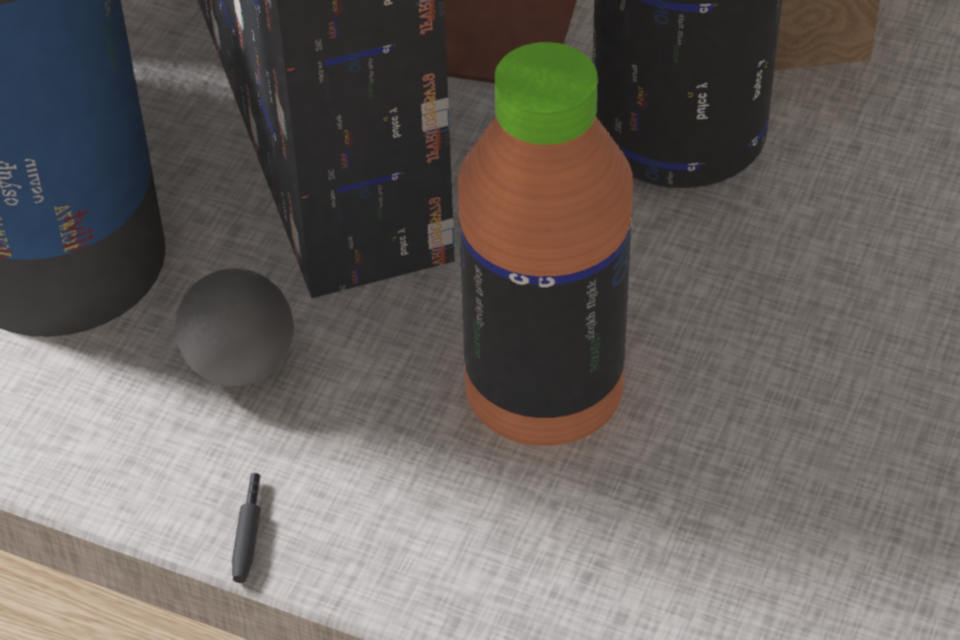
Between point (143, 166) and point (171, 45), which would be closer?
point (143, 166)

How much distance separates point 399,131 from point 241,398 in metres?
0.11

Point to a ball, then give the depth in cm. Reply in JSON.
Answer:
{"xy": [234, 327], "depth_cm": 72.1}

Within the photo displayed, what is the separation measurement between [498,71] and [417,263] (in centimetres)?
14.8

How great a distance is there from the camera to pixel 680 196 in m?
0.81

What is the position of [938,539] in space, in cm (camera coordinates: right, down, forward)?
(14.7, 7.0, 70.3)

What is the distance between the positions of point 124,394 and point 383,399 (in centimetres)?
8.8

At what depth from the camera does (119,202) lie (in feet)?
2.42

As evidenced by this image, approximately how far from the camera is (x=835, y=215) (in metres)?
0.80

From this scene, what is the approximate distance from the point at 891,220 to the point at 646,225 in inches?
3.49

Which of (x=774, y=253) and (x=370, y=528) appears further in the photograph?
(x=774, y=253)

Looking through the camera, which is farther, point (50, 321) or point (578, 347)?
point (50, 321)

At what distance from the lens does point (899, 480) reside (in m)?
0.72

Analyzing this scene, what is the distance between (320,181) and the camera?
2.407 ft

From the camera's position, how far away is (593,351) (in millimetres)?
701

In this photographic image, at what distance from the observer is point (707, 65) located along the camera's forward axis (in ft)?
2.48

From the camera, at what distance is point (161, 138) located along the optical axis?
2.723 feet

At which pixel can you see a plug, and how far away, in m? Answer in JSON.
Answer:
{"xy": [246, 532], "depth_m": 0.702}

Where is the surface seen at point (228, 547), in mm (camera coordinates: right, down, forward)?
(-81, 73, 706)
